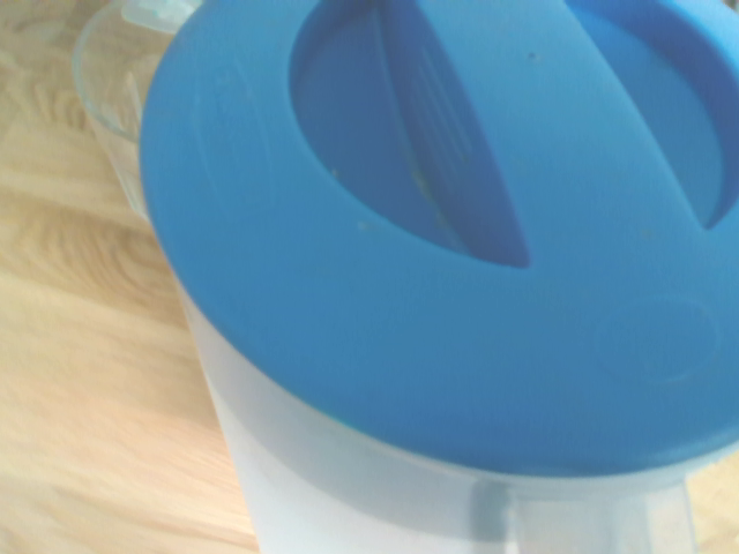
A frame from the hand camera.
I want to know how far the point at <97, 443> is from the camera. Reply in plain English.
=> The point at <97, 443> appears at a camera distance of 0.390 m.
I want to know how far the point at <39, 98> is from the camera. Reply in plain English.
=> The point at <39, 98> appears at a camera distance of 0.455 m.
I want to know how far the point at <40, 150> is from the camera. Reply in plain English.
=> The point at <40, 150> appears at a camera distance of 0.444 m.
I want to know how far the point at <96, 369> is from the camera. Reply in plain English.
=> The point at <96, 369> appears at a camera distance of 0.403 m.
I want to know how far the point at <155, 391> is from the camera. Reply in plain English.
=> The point at <155, 391> appears at a camera distance of 0.404 m.
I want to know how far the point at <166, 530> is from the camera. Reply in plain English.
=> The point at <166, 530> appears at a camera distance of 0.382 m.
